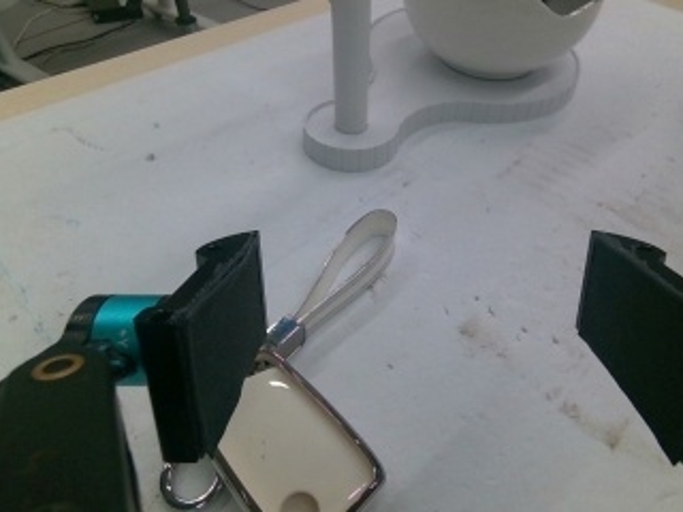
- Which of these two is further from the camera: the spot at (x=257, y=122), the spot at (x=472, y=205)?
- The spot at (x=257, y=122)
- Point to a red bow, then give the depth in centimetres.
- No red bow in view
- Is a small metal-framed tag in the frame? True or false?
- True
